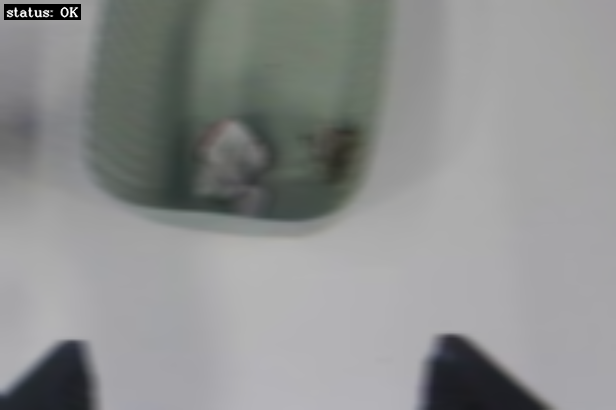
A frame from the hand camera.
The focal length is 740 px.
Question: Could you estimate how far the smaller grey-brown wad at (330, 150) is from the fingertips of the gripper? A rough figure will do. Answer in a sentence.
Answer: The straight-line distance between the gripper tips and the smaller grey-brown wad at (330, 150) is 35 cm.

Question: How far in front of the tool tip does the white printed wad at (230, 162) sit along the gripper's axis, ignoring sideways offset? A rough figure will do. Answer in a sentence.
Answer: The forward offset of the white printed wad at (230, 162) from the gripper's fingertips along the gripper's axis is 32 cm.

